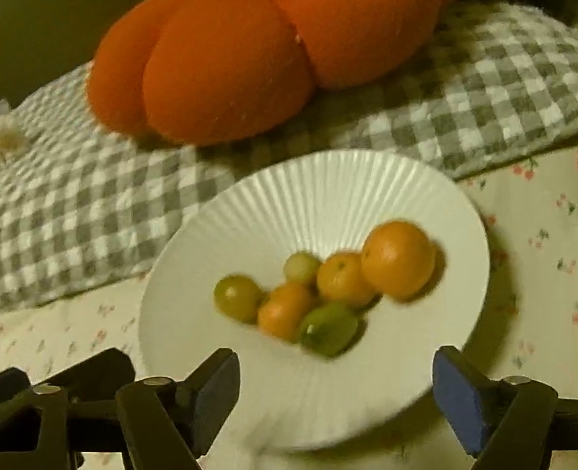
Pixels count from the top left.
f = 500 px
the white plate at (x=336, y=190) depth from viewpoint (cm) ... 33
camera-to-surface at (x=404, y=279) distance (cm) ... 25
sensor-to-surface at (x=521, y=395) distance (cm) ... 8
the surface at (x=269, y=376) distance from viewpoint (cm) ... 27
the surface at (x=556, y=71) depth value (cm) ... 32
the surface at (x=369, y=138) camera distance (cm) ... 35
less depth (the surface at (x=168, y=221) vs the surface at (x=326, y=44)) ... surface at (x=326, y=44)
